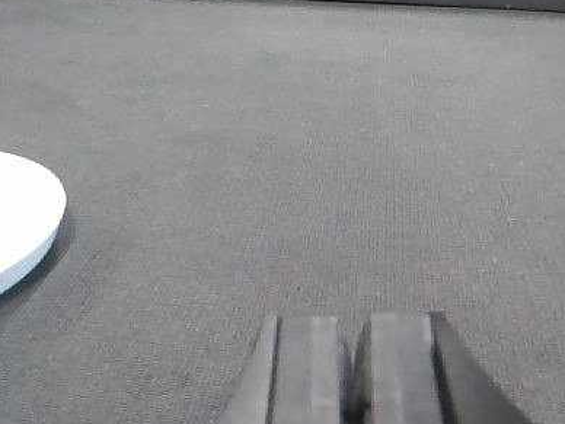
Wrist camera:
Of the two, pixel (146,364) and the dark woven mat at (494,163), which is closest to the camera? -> pixel (146,364)
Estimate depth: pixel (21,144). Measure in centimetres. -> about 52.7 cm
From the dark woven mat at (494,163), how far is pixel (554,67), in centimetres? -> about 26.5 cm
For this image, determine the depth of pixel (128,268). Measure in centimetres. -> about 39.1 cm
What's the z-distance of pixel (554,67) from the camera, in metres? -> about 0.717 m
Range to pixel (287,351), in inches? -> about 4.1 in
